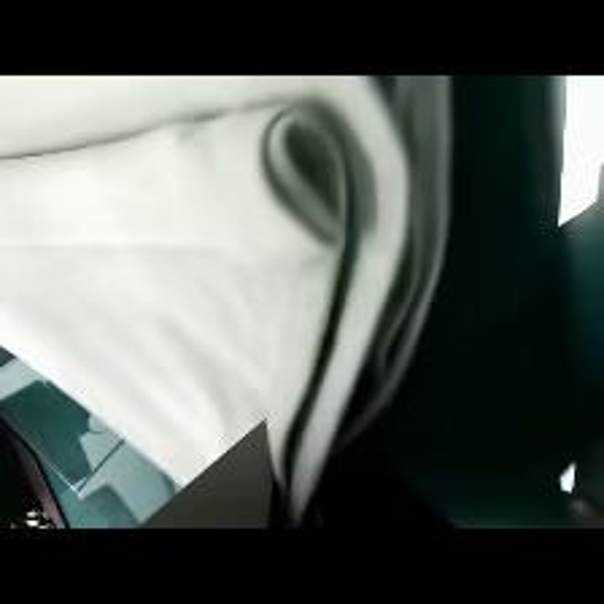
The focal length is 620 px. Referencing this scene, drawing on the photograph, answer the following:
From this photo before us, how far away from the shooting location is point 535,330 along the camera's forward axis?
0.477 ft

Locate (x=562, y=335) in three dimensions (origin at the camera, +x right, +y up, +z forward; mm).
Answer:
(68, 0, 141)

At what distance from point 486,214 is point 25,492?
75.5 cm

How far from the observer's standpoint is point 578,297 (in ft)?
0.440

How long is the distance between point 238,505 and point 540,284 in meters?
0.084

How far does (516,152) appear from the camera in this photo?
0.423ft

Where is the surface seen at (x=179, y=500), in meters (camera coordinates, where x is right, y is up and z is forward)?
(-0.015, -0.031, 0.115)

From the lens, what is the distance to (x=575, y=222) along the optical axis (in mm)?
127

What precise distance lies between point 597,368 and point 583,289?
1.9 centimetres

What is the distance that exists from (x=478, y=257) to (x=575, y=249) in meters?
0.022

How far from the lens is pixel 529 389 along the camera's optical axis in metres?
0.154

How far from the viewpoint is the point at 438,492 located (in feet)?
0.610

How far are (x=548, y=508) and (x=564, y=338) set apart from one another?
0.054 m

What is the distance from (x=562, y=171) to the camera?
124 millimetres

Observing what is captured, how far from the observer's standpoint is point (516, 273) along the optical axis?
14.2cm

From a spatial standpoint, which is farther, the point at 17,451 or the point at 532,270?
the point at 17,451

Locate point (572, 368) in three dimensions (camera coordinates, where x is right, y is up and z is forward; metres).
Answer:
(0.072, -0.008, 0.143)

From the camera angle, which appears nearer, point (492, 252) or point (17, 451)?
point (492, 252)

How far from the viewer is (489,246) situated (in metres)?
0.143
